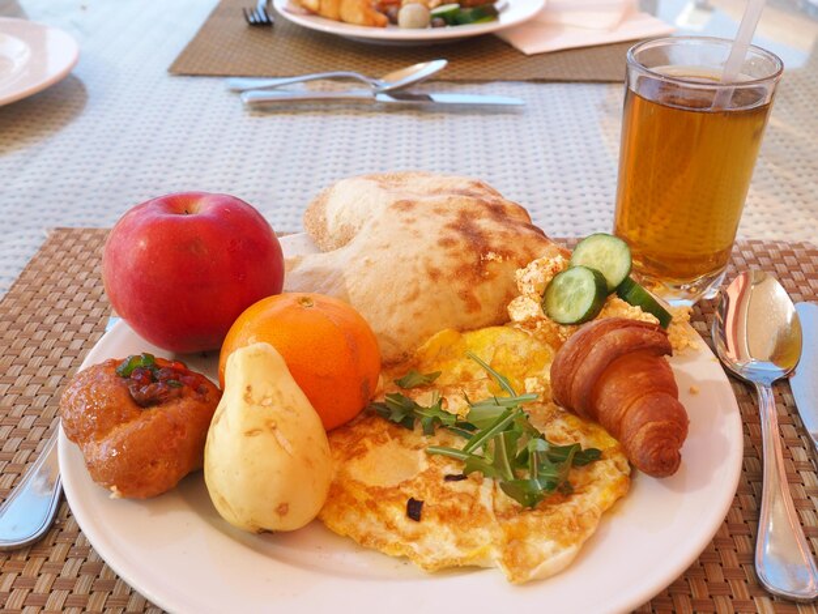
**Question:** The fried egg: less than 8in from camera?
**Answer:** no

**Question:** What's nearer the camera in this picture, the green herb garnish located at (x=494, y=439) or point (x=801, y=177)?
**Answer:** the green herb garnish located at (x=494, y=439)

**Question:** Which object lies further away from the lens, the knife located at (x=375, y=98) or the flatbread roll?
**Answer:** the knife

